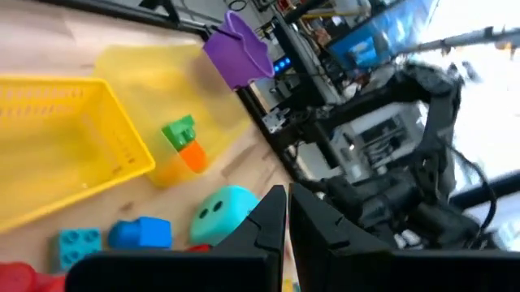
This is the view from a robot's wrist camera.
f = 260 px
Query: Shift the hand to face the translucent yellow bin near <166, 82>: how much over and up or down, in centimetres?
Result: left by 18.5 / up by 0.6
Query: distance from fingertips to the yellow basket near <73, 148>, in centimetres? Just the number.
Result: 27.5
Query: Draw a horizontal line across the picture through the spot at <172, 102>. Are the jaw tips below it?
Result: yes
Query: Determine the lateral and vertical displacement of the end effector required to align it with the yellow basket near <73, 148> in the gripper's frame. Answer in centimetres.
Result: left by 21.5 / down by 4.1
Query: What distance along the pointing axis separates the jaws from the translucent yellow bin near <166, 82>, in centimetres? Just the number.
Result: 39.3
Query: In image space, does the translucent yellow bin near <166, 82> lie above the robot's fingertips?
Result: yes
